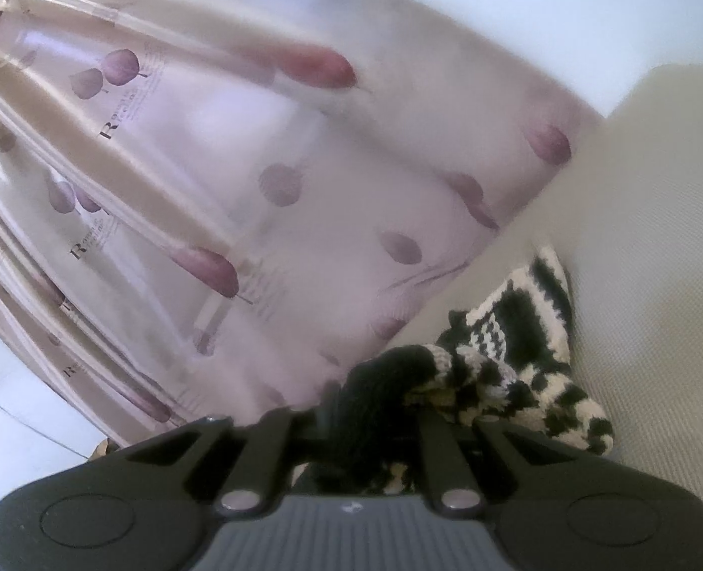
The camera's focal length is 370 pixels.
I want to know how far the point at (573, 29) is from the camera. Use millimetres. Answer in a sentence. From where the picture was taken, the point at (573, 29) is about 392 mm away.
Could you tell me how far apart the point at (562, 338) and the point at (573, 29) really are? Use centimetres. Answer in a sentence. The straight-line distance between the point at (562, 338) and the point at (573, 29) is 48.2 cm.
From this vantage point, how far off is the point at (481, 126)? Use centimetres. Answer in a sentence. From the viewpoint of this photo, the point at (481, 126) is 49.1 cm away.
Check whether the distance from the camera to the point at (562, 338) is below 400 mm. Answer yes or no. Yes.
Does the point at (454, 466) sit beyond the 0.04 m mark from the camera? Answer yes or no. Yes.
